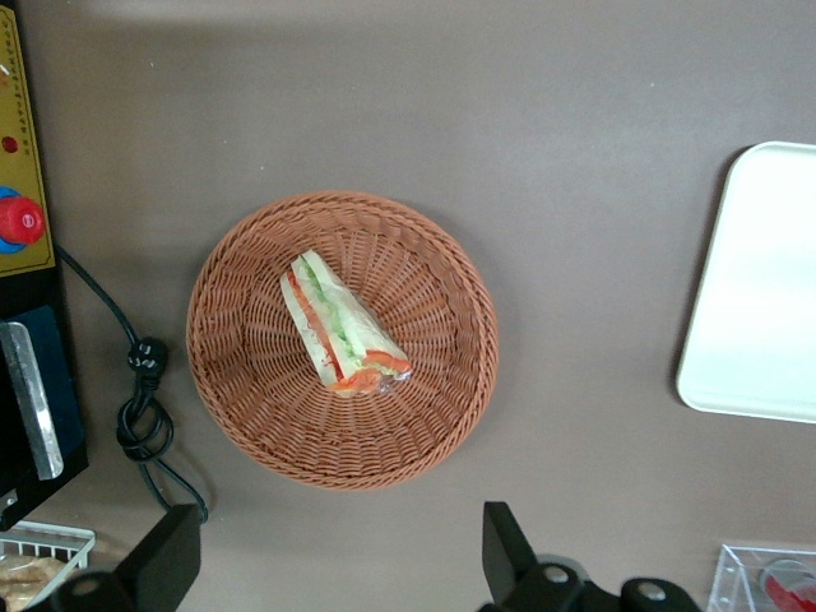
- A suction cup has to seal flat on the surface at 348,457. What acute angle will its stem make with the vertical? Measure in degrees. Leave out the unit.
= 57
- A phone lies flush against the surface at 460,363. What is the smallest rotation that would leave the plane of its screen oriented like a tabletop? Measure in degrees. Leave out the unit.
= 57
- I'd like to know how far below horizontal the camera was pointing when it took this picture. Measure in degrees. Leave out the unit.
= 77
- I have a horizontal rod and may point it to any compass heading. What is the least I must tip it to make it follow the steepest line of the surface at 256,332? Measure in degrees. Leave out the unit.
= 2
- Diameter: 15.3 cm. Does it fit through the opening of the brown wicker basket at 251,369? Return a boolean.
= true
